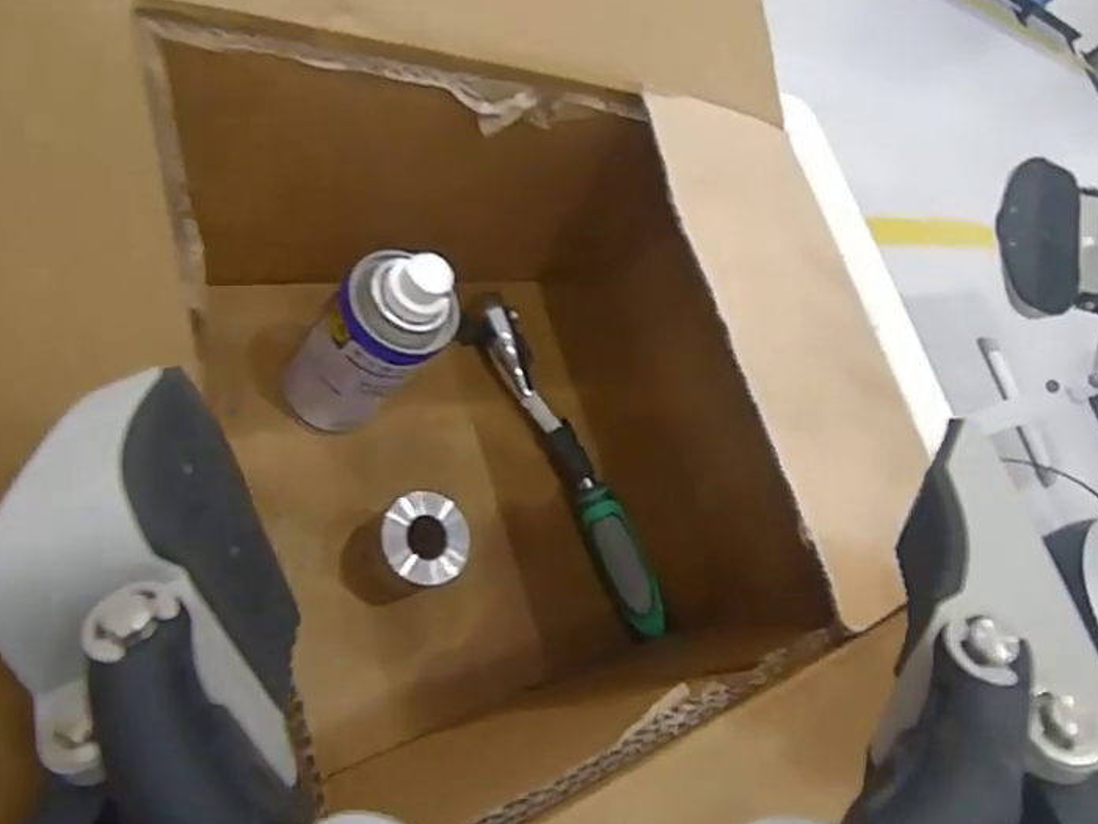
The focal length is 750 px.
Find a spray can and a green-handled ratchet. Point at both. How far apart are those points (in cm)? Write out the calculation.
Spray can: pixel (389, 319), depth ≈ 27.3 cm
Green-handled ratchet: pixel (487, 324), depth ≈ 39.6 cm
Offset in the image plane ≈ 2.4 cm
Depth offset = 39.6 − 27.3 = 12.3 cm
Distance = √(offset in the image plane² + depth offset²) = √(2.4² + 12.3²) = 12.5 cm
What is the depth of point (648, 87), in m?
0.316
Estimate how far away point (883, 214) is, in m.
2.389
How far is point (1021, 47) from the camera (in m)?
4.246
